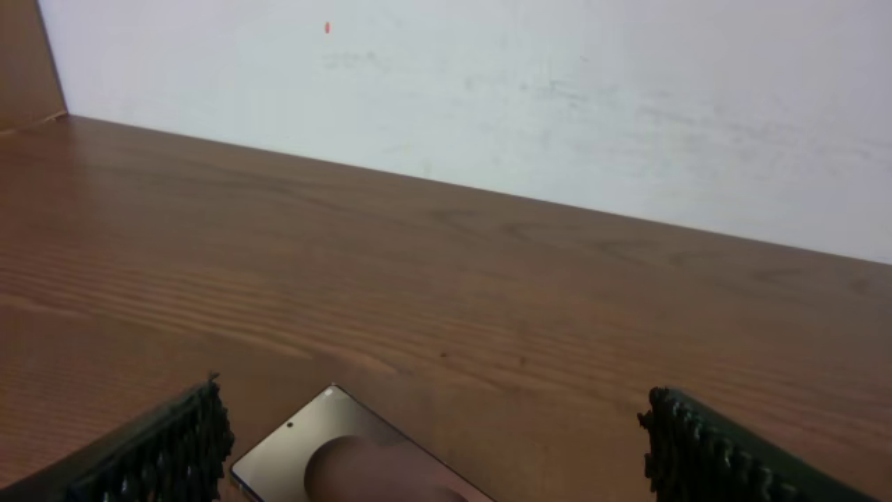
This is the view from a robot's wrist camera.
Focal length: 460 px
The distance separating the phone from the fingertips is 0.185 meters.
